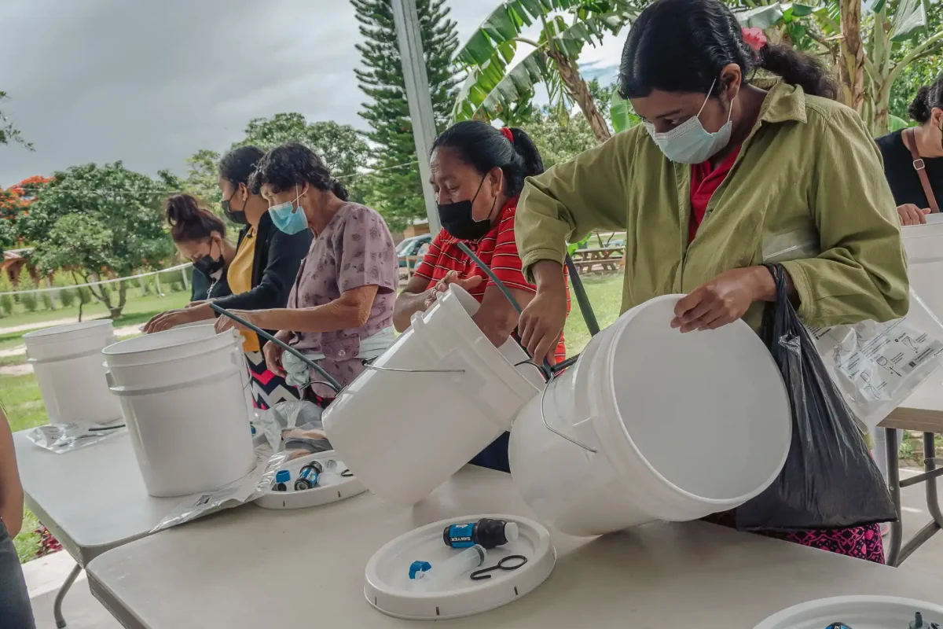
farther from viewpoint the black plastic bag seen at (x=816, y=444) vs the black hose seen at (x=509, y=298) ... black hose
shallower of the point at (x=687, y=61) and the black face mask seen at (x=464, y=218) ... point at (x=687, y=61)
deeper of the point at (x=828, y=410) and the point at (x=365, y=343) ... point at (x=365, y=343)
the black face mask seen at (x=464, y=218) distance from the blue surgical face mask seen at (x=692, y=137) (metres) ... 0.86
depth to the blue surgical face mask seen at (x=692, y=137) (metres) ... 1.57
